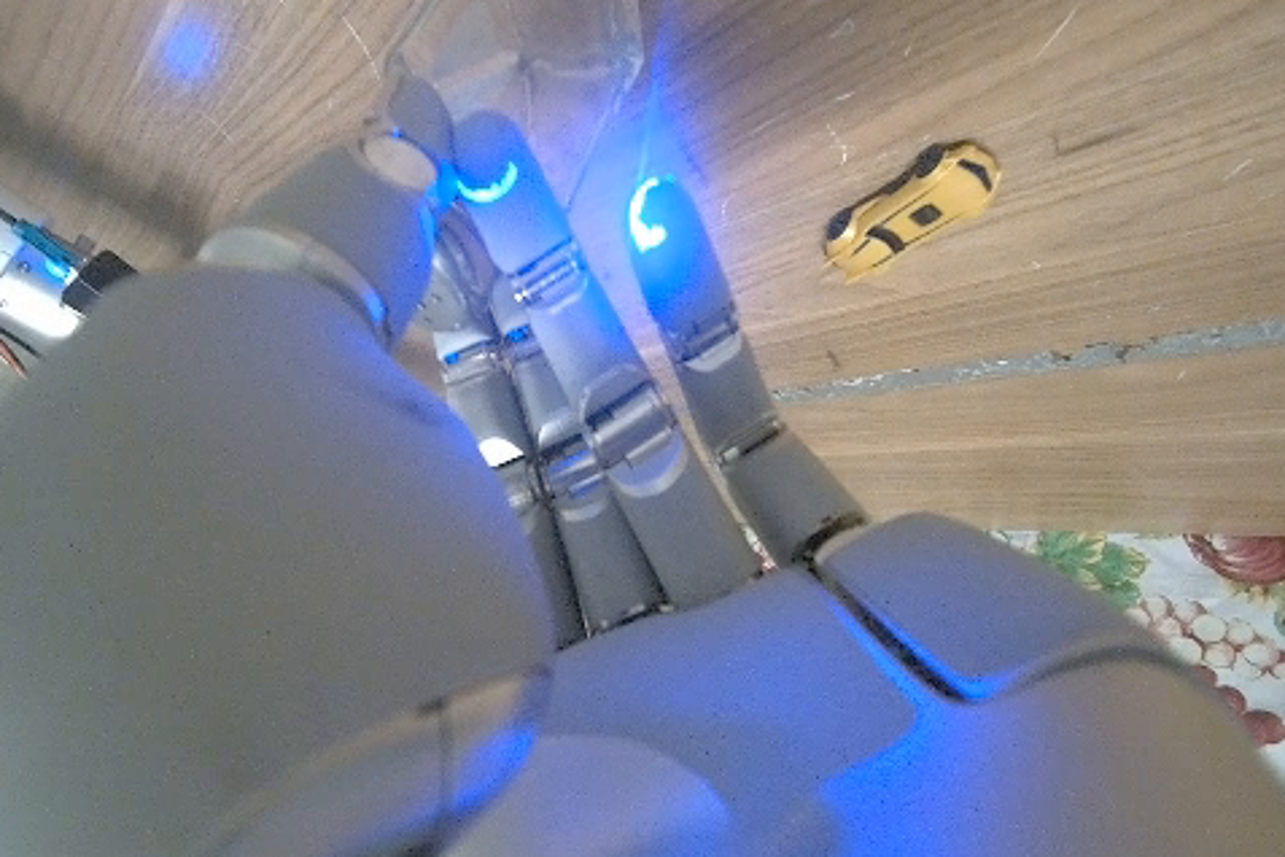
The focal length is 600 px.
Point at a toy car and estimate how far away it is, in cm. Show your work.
Pixel: (909, 206)
Edge pixels: (895, 180), (929, 239)
Span in the image = sqrt((929 - 895)**2 + (239 - 180)**2) = 68 px
Actual span ~ 2.7 cm
Depth = focal length * actual span / span in the image = 600 * 2.7 / 68 = 23.8 cm
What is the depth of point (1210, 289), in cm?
25.7
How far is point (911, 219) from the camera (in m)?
0.246
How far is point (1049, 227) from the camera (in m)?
0.250
